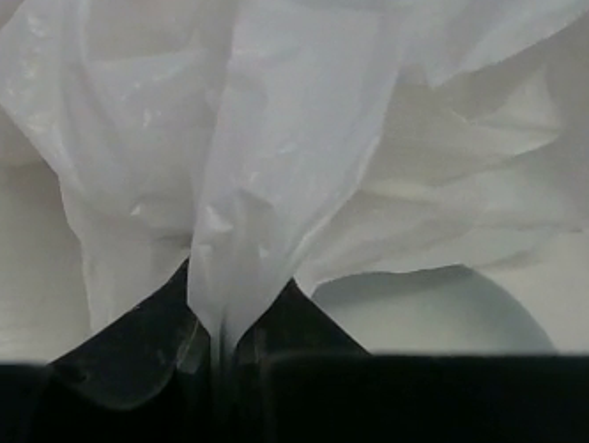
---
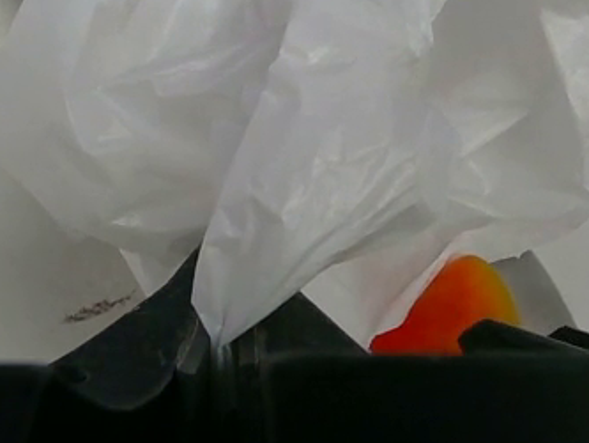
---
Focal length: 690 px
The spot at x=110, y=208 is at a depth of 15.4cm.
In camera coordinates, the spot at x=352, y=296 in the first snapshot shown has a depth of 29.4cm.
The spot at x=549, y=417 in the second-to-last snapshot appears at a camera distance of 3.3cm.
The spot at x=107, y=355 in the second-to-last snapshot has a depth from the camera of 8.1cm.
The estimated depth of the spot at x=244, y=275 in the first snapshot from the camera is 10.9cm.
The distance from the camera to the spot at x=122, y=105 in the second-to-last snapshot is 14.6cm.
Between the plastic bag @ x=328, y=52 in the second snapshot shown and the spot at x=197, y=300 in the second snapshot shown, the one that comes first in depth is the spot at x=197, y=300 in the second snapshot shown.
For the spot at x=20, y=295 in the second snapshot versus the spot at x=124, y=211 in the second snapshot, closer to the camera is the spot at x=124, y=211 in the second snapshot.
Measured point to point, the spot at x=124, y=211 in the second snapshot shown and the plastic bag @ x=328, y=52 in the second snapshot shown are 6.1cm apart.
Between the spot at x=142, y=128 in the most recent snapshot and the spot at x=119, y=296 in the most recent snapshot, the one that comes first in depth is the spot at x=142, y=128 in the most recent snapshot.
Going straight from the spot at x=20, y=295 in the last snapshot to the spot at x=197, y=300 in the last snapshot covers 17.2cm.
